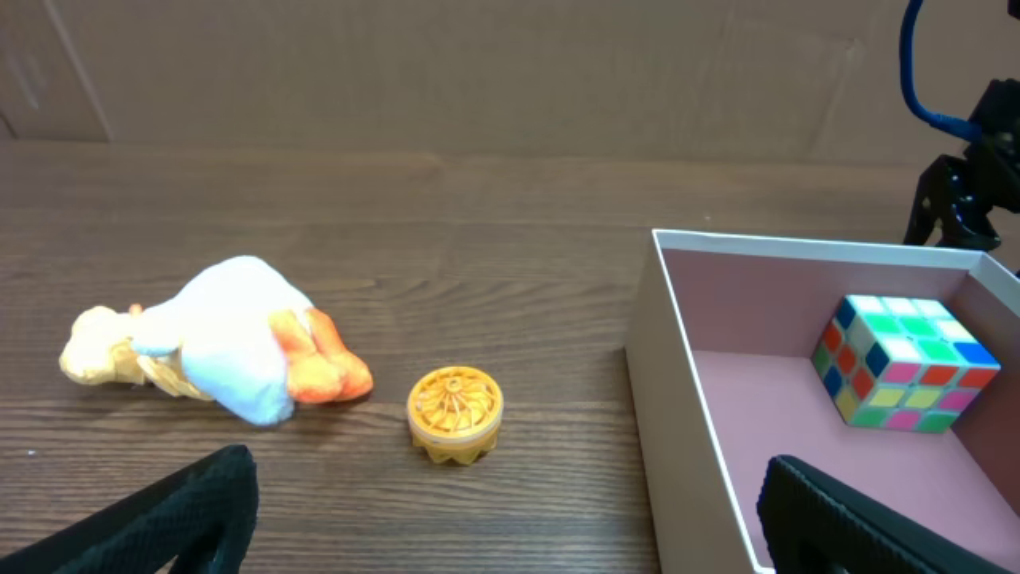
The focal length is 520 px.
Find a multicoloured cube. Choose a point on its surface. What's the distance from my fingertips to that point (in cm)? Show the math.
Where the fingertips would meet: pixel (507, 472), depth ≈ 9.5 cm
Multicoloured cube: pixel (904, 367), depth ≈ 27.2 cm
Ahead = object depth - fingertip depth = 27.2 - 9.5 = 17.7 cm
Right of the fingertips ≈ 20.9 cm
Down from the fingertips ≈ 0.8 cm
Straight-line distance = √(ahead² + right² + down²) = √(17.7² + 20.9² + 0.8²) = 27.4 cm
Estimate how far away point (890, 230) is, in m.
0.50
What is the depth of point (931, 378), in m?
0.28
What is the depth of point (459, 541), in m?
0.24
